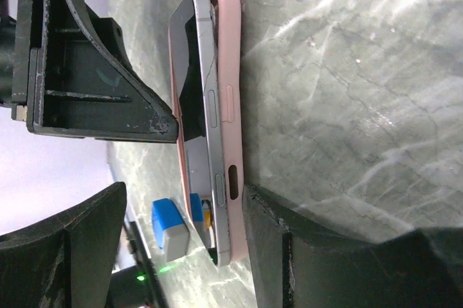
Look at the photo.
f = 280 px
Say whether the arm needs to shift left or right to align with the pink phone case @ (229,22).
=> right
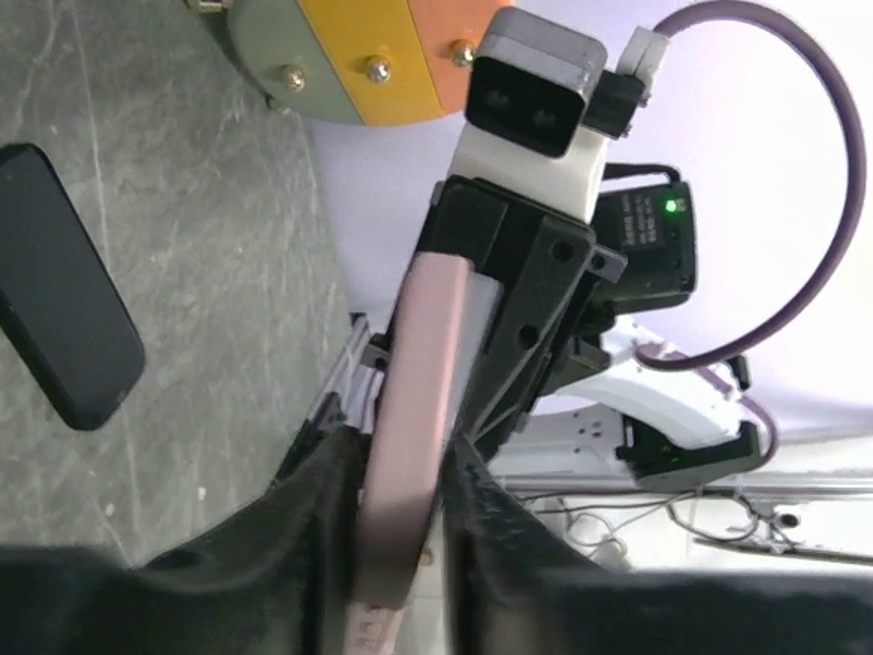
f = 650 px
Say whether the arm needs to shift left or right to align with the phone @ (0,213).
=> left
